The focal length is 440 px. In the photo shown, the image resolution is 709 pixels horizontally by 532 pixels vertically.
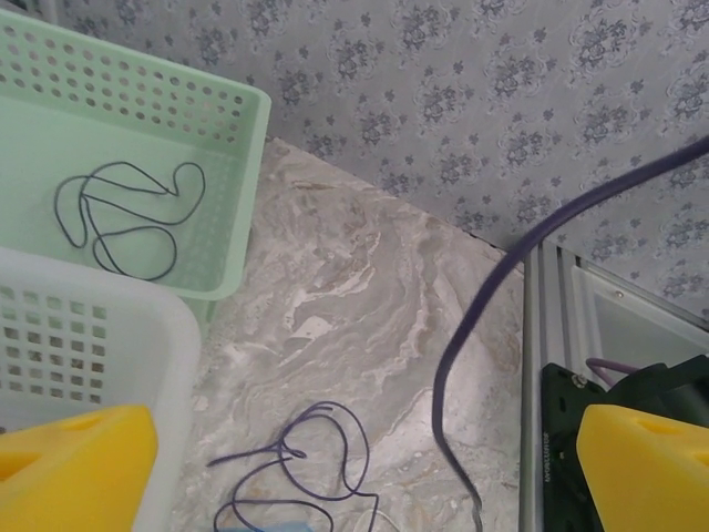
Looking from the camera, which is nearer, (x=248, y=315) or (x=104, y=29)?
(x=248, y=315)

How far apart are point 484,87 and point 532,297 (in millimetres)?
246

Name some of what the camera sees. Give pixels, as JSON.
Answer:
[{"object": "cables", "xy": [290, 452]}]

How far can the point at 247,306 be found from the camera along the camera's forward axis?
35.7cm

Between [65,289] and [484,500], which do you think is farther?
[484,500]

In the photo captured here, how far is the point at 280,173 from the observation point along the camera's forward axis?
48.0 centimetres

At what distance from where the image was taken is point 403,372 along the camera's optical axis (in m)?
0.37

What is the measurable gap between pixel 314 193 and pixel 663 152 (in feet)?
1.29

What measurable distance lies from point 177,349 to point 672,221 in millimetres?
579

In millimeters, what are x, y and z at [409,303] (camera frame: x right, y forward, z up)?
(48, 425, -35)

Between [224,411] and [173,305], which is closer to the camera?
[173,305]

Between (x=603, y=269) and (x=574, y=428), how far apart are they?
0.956ft

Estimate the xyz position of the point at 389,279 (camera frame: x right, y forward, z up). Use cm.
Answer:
(2.9, 43.5, -1.3)

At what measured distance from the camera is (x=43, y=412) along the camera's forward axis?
0.25 meters

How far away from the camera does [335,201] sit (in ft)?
1.58

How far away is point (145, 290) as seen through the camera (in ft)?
0.72

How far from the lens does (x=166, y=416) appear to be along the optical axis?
188 millimetres

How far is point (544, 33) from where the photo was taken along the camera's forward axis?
440 millimetres
